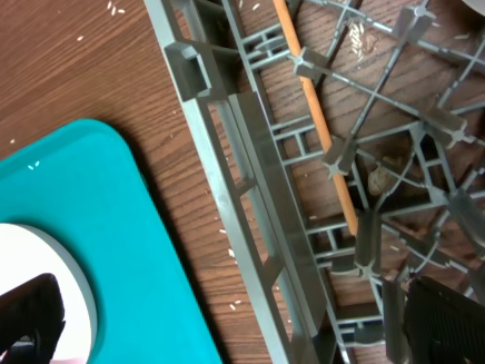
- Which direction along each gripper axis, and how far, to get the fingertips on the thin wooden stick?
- right by 2.8 cm; up by 6.9 cm; forward by 18.0 cm
